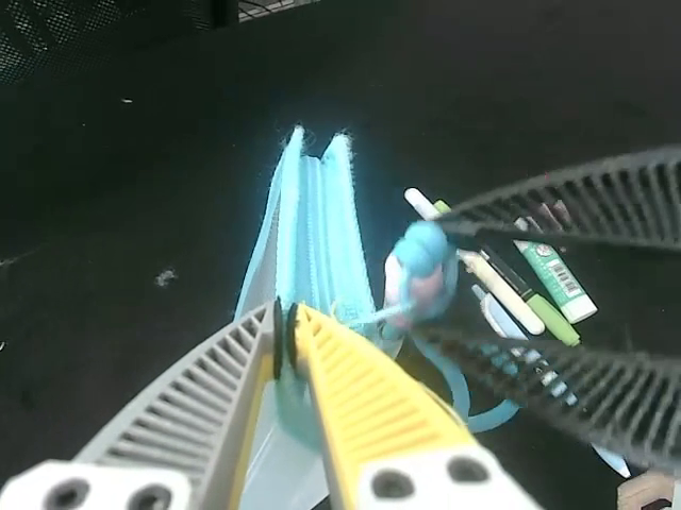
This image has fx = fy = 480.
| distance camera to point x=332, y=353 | 4.5 in. |
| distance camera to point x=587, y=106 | 18.0 in. |
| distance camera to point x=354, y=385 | 4.0 in. |
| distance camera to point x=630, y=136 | 16.8 in. |
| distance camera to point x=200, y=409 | 3.6 in. |
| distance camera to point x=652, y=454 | 4.3 in. |
